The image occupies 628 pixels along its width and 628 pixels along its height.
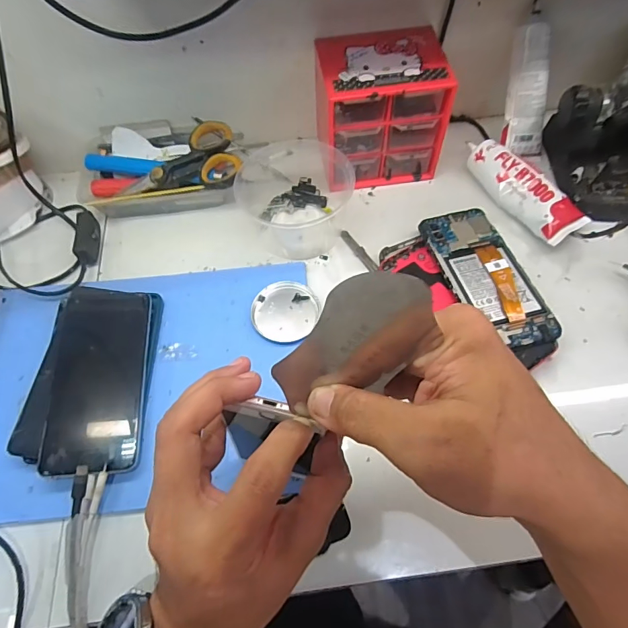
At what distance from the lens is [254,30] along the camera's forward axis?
0.448m

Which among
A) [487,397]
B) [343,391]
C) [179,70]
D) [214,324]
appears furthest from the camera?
[179,70]

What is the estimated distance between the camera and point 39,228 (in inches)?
19.50

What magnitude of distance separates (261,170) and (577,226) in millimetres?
353

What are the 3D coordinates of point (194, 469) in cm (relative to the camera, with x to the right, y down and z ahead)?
(-5.8, 7.5, 21.2)

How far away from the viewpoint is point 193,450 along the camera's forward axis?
0.213m

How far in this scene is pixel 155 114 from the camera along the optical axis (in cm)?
50.7

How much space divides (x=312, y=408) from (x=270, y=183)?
0.366 m

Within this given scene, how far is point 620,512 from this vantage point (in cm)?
17.6

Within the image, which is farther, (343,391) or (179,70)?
(179,70)

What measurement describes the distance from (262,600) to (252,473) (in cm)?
7.7

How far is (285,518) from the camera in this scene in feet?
0.759

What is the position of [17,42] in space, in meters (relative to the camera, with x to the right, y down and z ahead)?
(-0.282, -0.258, 0.416)

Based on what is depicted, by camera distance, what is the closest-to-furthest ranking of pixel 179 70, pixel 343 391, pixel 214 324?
pixel 343 391, pixel 214 324, pixel 179 70

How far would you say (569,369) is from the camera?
1.279 ft

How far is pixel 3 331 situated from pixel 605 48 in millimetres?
703

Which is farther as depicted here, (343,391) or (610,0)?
(610,0)

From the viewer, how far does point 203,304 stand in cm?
43.4

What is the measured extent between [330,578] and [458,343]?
0.229m

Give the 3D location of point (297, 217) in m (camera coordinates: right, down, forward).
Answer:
(-0.018, -0.108, 0.491)

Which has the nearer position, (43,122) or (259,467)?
(259,467)

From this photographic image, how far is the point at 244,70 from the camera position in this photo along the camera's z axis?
18.65 inches

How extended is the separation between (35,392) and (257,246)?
0.247 m
